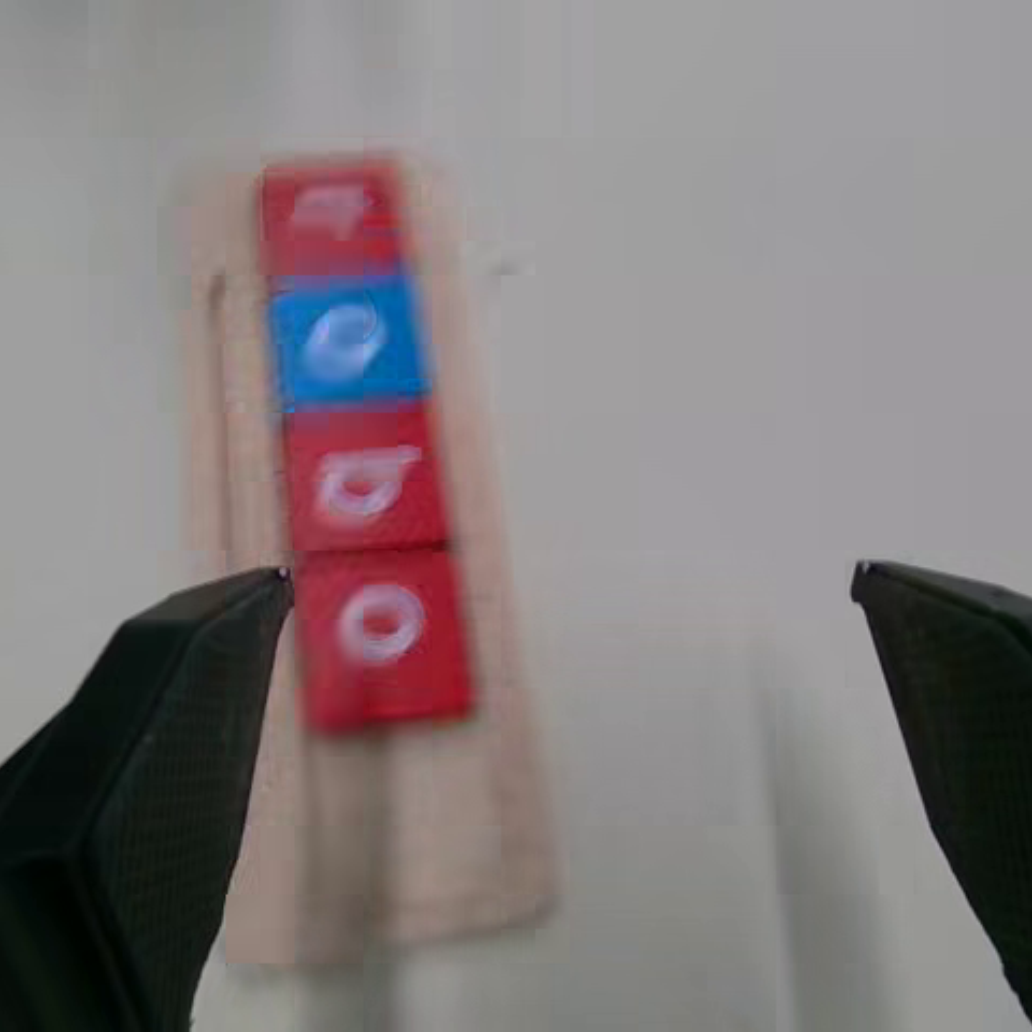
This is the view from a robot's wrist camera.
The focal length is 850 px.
Q: If a waterline drawn on the image rose steadily from its bottom edge, which of the red tile at (379, 618) or the blue block at (345, 334) would it reach first?
A: the red tile
Q: Trimming the image upward from its lower edge, which of the red tile at (379, 618) or the blue block at (345, 334) is the first to be trimmed off?
A: the red tile
